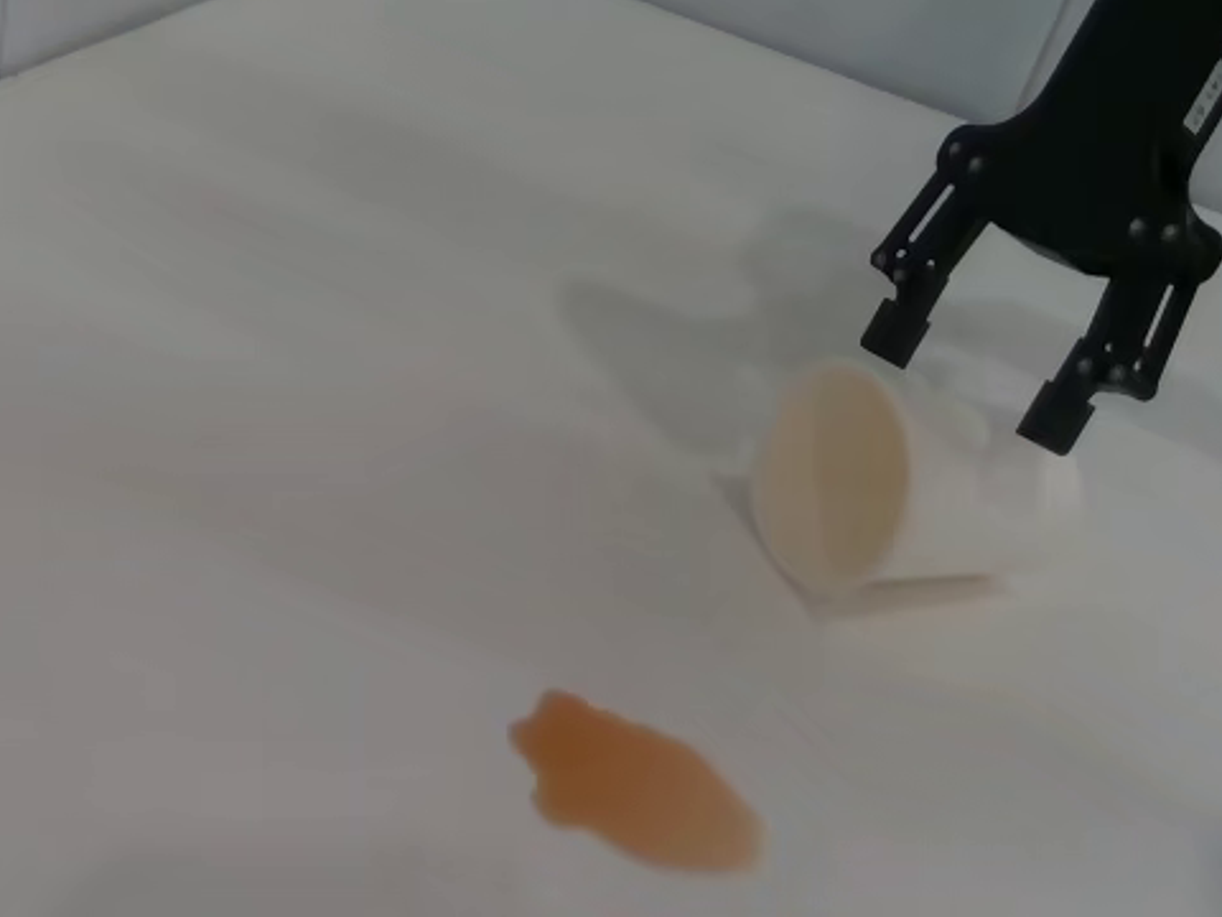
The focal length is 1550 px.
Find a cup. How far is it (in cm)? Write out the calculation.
Position in the image: (887, 482)
Edge pixels: (769, 435), (1019, 567)
Apparent span = √((1019 - 769)² + (567 - 435)²) = 283 px
Actual span ≈ 9.3 cm
Distance from the camera = focal length · actual span / apparent span = 1550 · 9.3 / 283 = 50.9 cm
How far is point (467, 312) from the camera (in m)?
0.581
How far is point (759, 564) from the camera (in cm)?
49.5
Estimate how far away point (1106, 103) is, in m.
0.467
